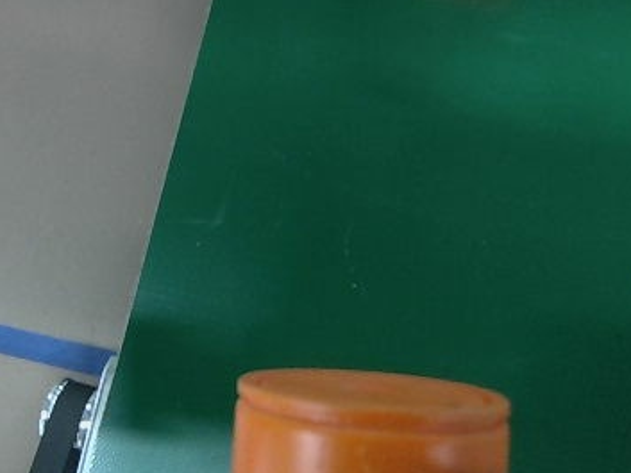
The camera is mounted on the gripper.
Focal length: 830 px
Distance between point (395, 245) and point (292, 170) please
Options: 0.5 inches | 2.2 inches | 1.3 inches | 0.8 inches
1.3 inches
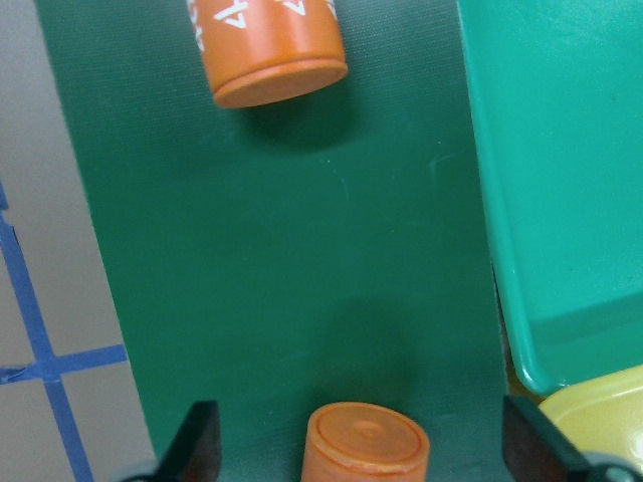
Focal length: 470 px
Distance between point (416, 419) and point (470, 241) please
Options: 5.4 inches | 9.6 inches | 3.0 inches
3.0 inches
